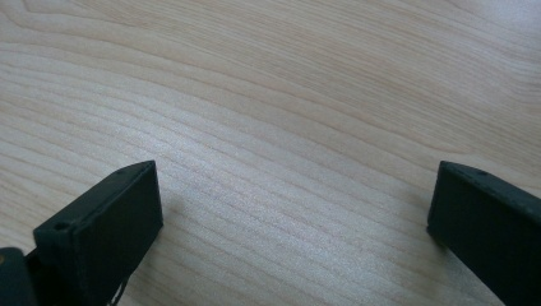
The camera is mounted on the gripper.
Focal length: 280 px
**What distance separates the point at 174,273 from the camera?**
I'd estimate 9.0 centimeters.

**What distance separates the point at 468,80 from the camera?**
I'd estimate 12.4 centimeters.

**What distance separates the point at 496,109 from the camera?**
I'd estimate 11.7 centimeters.

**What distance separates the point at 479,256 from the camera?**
I'd estimate 6.8 centimeters.

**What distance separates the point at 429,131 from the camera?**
I'd estimate 11.2 centimeters.

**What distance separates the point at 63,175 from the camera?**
I'd estimate 10.5 centimeters.

